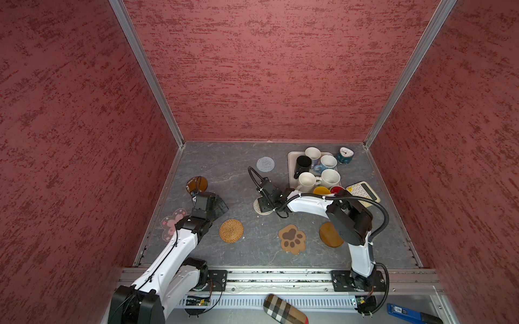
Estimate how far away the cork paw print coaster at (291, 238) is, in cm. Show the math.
Physical size: about 12.2 cm
Edges: (291, 224), (291, 253)
Apparent size = 253 - 224 = 29 px
Focal length: about 200 px
Distance = focal length * physical size / apparent size = 200 * 12.2 / 29 = 84.1 cm
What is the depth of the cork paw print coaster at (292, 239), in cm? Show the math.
Physical size: about 10.8 cm
Edges: (280, 239), (305, 239)
Apparent size = 305 - 280 = 25 px
Distance = focal length * physical size / apparent size = 200 * 10.8 / 25 = 86.4 cm
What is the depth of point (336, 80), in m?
0.94
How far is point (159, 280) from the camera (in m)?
0.44
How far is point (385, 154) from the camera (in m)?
1.10
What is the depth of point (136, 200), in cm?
86.2
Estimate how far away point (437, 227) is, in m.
0.77
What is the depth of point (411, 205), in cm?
90.9
